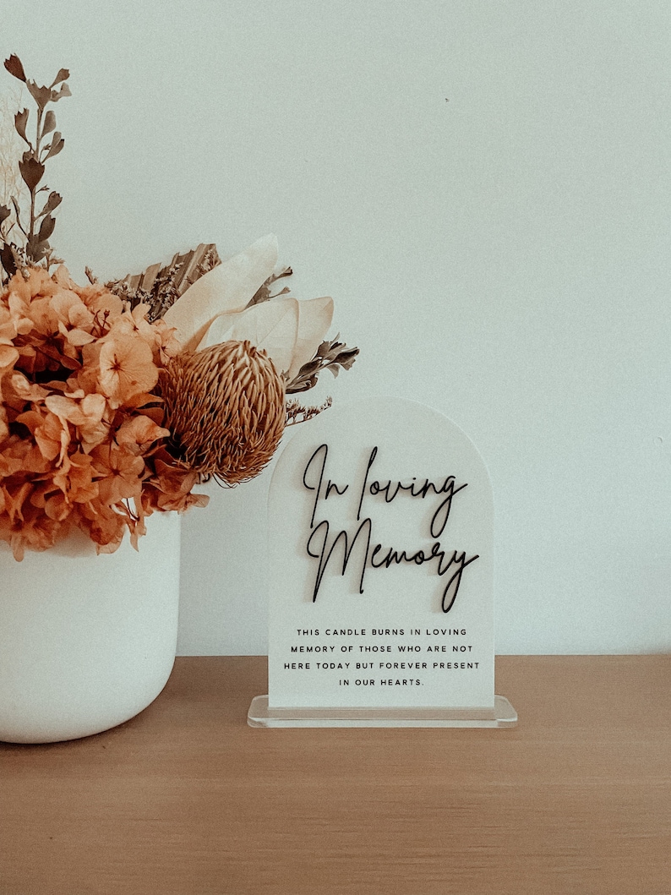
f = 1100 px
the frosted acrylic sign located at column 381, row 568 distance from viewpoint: 740 millimeters
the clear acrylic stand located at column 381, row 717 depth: 727 millimeters
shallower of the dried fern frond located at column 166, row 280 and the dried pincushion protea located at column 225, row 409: The dried pincushion protea
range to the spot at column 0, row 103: 825 millimeters
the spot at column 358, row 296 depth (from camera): 838 millimeters
